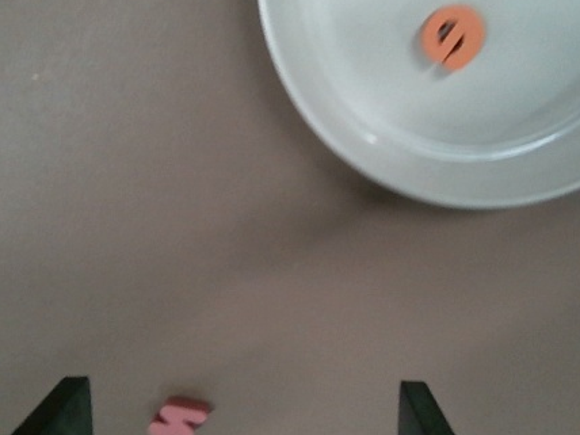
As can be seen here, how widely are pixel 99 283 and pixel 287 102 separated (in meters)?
0.135

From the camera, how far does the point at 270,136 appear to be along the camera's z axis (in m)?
0.247

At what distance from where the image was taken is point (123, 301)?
27.6cm

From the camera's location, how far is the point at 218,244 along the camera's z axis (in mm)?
265

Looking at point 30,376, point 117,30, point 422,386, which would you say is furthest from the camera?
point 30,376

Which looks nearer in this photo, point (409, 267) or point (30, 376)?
point (409, 267)

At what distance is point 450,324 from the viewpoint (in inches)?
11.10

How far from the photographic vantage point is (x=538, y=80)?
234mm

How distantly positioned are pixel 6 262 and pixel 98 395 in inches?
3.57

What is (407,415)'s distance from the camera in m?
0.138

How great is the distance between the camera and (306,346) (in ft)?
0.939

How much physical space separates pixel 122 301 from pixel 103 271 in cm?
1.9

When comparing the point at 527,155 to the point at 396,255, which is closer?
the point at 527,155

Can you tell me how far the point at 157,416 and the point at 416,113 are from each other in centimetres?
21.8

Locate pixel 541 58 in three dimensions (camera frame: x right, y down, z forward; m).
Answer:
(0.112, -0.071, 0.231)

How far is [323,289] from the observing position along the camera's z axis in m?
0.274

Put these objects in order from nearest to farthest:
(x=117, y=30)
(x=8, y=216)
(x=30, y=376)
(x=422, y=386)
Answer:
(x=422, y=386)
(x=117, y=30)
(x=8, y=216)
(x=30, y=376)

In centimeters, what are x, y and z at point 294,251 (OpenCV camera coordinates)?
(0.2, 1.7, 26.7)

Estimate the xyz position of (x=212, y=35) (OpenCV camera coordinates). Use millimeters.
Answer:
(-35, -81, 231)

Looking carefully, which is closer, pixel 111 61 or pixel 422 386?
pixel 422 386

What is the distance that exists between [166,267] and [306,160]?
3.59 inches

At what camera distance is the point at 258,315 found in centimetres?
27.9

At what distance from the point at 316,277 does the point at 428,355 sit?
7.8 centimetres
